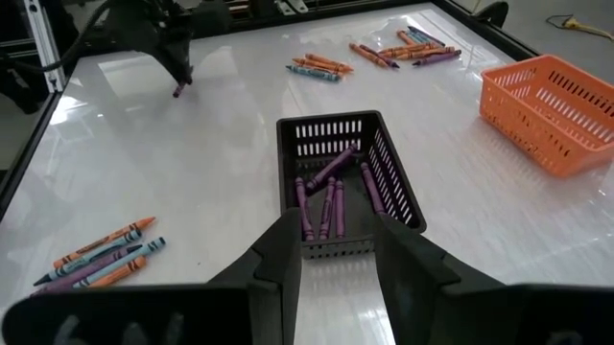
Query: What's the fingertip-to-target distance if the target is the black basket at x=345, y=182 in centimetres?
Result: 23.3
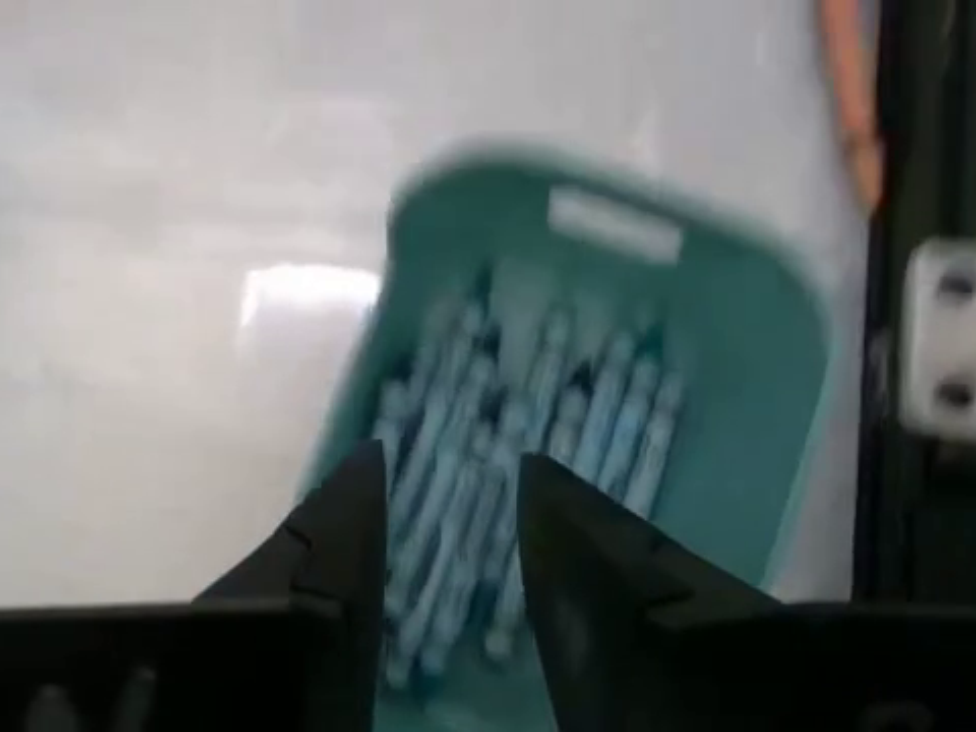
Query: What's the fingertip-to-target distance if the target is the teal basket at x=753, y=387 in centimetres?
Result: 10.1
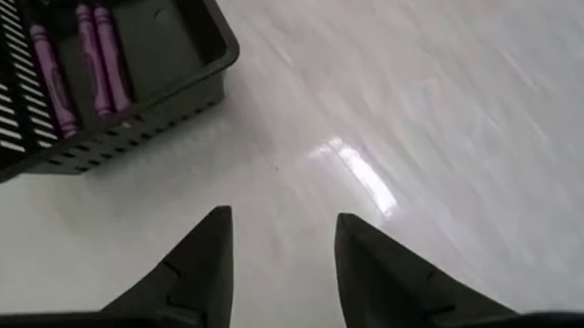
Query: What's the fingertip-to-target distance if the target is the black basket at x=82, y=43 in centimetres?
Result: 18.4
